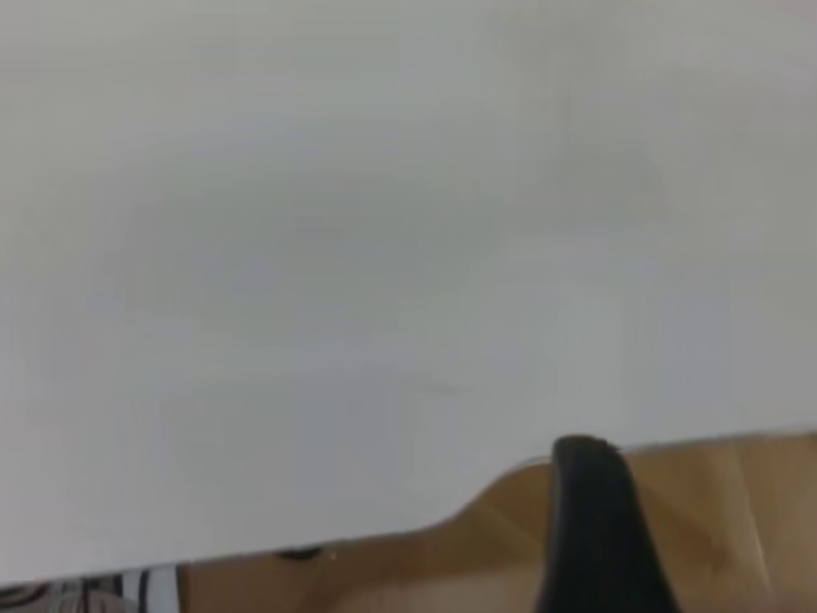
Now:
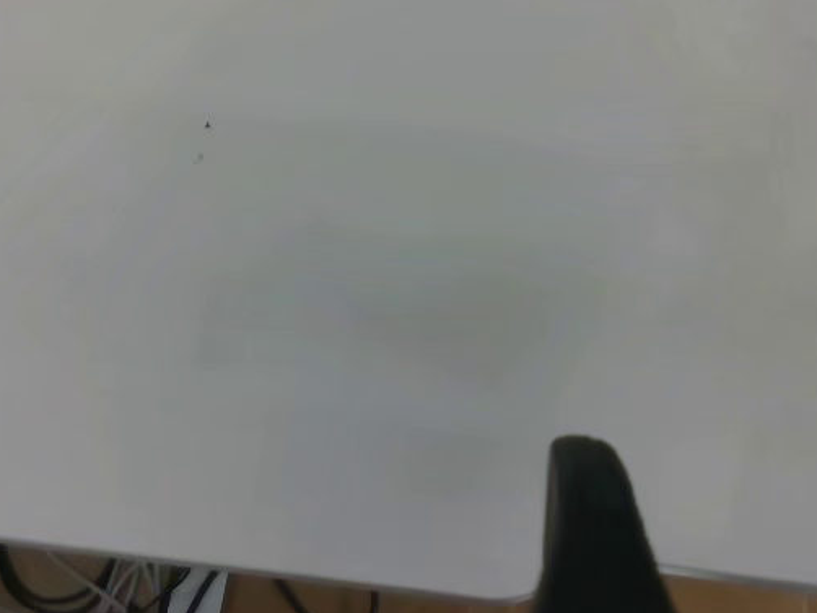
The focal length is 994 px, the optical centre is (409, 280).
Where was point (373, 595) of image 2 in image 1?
hidden
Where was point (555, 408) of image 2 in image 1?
[446, 326]
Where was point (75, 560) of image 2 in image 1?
hidden
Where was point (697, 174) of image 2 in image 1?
[538, 52]
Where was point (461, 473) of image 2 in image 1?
[366, 415]
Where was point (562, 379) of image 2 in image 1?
[446, 295]
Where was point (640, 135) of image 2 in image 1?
[473, 22]
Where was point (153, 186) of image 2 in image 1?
out of view
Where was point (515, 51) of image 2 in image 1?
out of view
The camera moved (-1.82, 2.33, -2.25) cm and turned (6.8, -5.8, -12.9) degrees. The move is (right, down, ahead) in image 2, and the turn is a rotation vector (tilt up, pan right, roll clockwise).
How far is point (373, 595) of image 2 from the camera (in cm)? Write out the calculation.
In image 1: hidden, so can't triangulate
Estimated depth ≈ 136.0 cm
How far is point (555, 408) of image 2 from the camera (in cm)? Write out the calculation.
In image 1: (446, 326)
Lens distortion: small
With the camera's turn undone = (446, 326) rotated by (-6.8, 5.8, 12.9) degrees = (523, 464)
Disparity in y = 464 - 408 = 56 px
Pixels from centre = 464 - 280 = 184 px
Depth = (focal length × move down - pixels from centre × move ahead) / disparity = (994 × 2.33 - 184 × (-2.25)) / 56 = (2316.02 - (-414)) / 56 = 2730.02 / 56 = 48.8 cm
